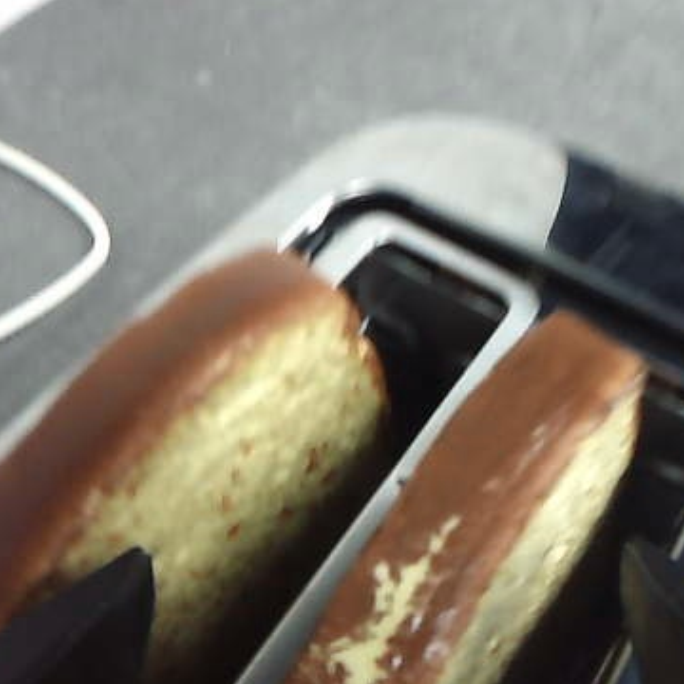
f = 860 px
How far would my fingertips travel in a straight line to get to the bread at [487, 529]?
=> My estimate: 14 mm.
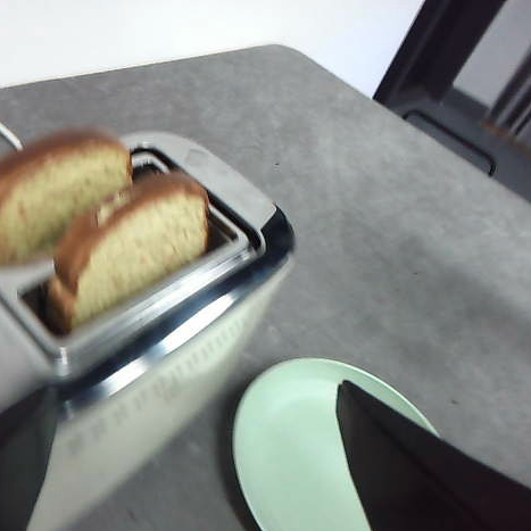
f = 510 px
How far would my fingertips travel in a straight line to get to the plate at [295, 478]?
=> My estimate: 344 mm.
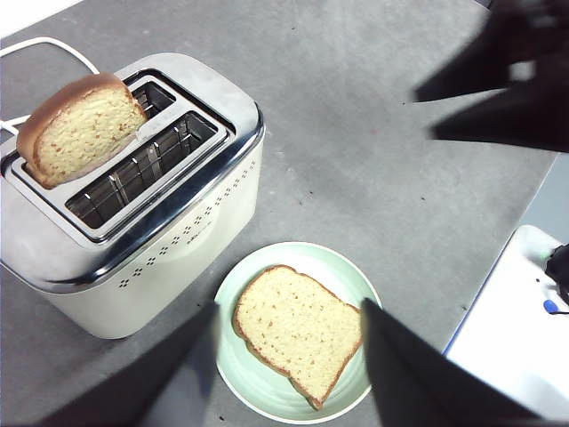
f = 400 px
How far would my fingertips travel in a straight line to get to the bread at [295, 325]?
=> My estimate: 329 mm.
